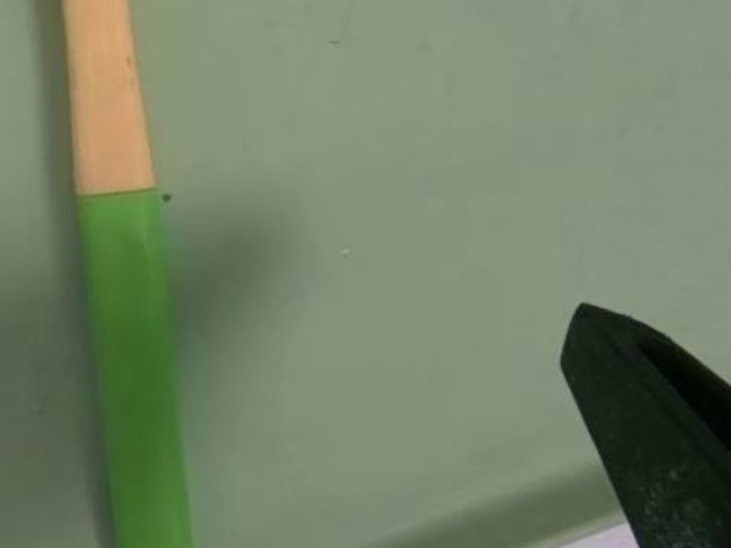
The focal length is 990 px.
**Please tell me the depth of the surface at (472, 422) as seen from the camera.**
I'd estimate 0.201 meters.

**How far does the surface at (681, 274) lie from the point of view of this shot?**
It's 0.208 meters away.

**Estimate how far the surface at (539, 232) lies from the surface at (401, 284) in the physical scene.**
My estimate is 0.027 meters.

**Distance of the surface at (638, 106) from the lens?**
I'd say 0.203 meters.

**Estimate the camera's range to the surface at (401, 284).**
Roughly 0.195 meters.

**Could you tell me how far apart the surface at (681, 274) and the surface at (344, 137) really are?**
I'd say 0.070 meters.

**What is the depth value of the surface at (344, 137)?**
0.190 meters from the camera.

**How far off is the surface at (539, 232) from whoever took this picture?**
Looks like 0.200 meters.

